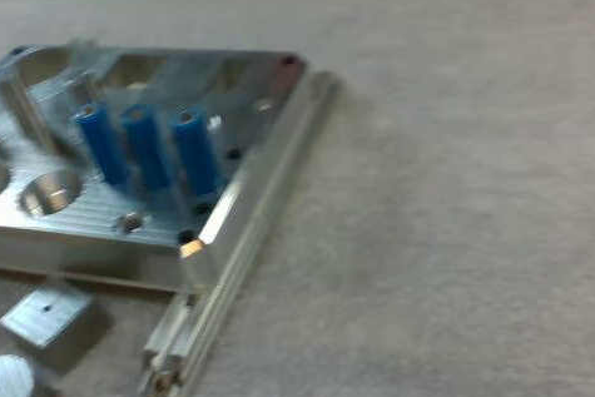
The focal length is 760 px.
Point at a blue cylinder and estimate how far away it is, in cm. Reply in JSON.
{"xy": [93, 122], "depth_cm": 42.3}
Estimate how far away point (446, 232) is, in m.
0.452
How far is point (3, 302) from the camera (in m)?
0.486
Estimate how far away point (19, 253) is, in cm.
45.8
